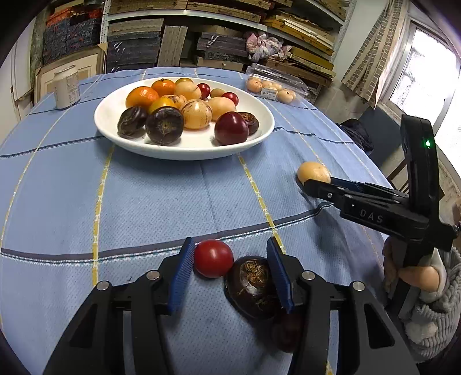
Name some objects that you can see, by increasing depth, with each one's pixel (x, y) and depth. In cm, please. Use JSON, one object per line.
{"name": "red cherry tomato", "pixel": [213, 258], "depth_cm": 10.8}
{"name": "white plate", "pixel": [200, 144], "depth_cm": 19.8}
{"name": "red cherry tomato", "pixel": [232, 96], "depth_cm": 26.5}
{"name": "red cherry tomato", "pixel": [205, 89], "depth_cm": 27.3}
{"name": "clear plastic fruit container", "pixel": [263, 81], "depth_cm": 40.6}

